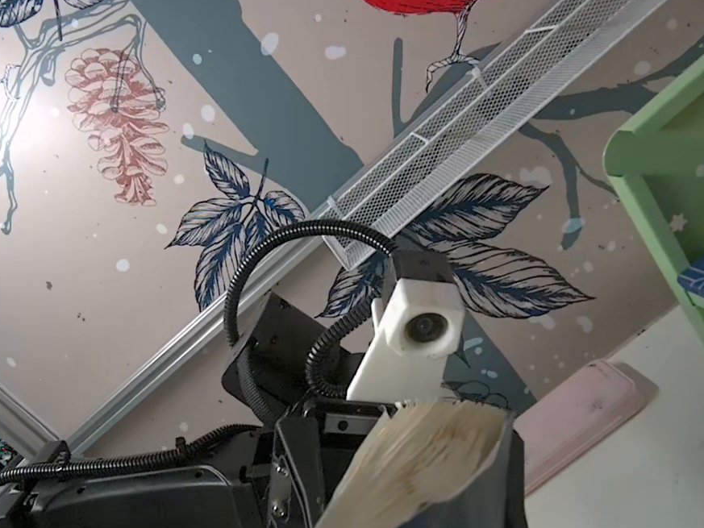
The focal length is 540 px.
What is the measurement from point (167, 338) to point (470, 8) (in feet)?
1.75

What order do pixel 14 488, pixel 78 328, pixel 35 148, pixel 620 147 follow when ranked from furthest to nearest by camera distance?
pixel 78 328 → pixel 35 148 → pixel 14 488 → pixel 620 147

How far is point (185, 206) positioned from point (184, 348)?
6.67 inches

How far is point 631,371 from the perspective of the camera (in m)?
0.66

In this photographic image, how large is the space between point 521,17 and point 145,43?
1.426 ft

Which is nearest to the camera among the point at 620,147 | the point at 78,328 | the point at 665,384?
the point at 620,147

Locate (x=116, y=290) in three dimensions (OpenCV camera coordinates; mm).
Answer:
(-308, 35, 700)

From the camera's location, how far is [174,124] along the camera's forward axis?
0.67 m

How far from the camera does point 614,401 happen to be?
0.61m

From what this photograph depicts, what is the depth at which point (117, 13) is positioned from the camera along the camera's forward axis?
638 millimetres

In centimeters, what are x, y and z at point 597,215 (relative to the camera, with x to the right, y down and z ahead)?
(32.1, -5.5, 73.9)

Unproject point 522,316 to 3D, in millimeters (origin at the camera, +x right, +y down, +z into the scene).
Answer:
(235, 72, 762)

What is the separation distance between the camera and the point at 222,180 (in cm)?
68.7

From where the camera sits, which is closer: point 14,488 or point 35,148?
point 14,488

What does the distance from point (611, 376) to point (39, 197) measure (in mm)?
716

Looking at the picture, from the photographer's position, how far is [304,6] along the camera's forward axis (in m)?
0.66

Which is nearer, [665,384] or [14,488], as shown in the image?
[14,488]

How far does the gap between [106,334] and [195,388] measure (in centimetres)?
13.6

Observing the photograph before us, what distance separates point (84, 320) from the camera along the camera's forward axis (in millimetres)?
703

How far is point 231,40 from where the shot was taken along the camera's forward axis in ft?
2.15

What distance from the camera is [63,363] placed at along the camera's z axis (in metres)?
0.71

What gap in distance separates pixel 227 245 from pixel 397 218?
0.744 ft

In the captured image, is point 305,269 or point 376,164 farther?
point 305,269
